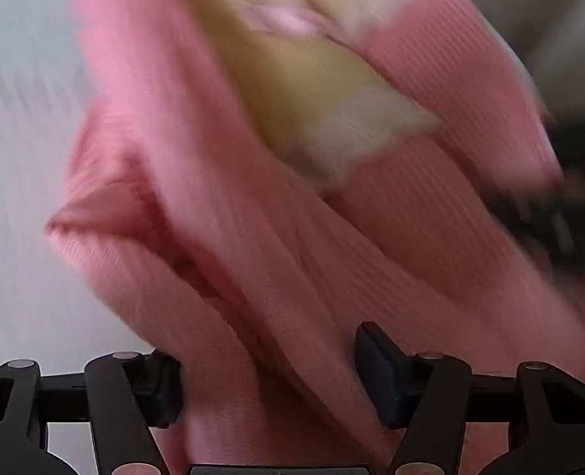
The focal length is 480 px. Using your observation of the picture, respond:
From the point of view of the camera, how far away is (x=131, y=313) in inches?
4.20

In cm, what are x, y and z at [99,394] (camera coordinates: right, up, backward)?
(-3.6, -3.0, -8.1)

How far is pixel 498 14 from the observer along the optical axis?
110.7cm

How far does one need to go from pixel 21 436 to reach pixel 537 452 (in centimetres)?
8.2

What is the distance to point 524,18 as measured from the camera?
3.585ft

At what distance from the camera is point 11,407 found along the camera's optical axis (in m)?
0.07

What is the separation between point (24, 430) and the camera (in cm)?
6.6

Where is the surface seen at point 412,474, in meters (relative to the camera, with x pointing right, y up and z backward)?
(0.018, -0.035, -0.063)

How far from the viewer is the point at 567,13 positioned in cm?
103.2

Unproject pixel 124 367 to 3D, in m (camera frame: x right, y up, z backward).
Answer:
(-0.035, -0.028, -0.094)

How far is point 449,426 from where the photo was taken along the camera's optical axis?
2.94 inches

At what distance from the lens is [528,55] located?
116.5cm

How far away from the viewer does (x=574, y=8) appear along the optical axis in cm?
101.2

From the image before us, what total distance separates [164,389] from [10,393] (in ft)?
0.11
